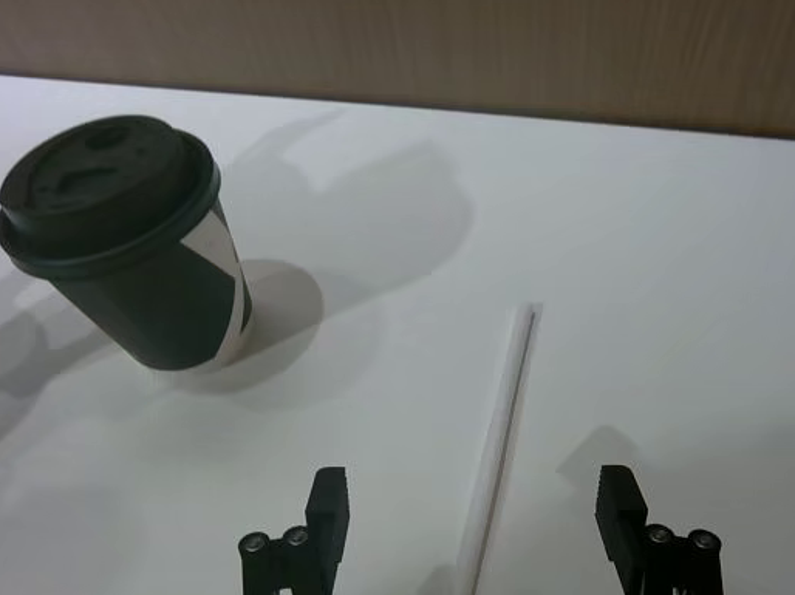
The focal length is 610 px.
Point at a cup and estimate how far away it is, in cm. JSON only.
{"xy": [113, 217], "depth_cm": 22.3}
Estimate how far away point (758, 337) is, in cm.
28.3
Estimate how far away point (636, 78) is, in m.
0.375
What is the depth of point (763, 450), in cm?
24.7
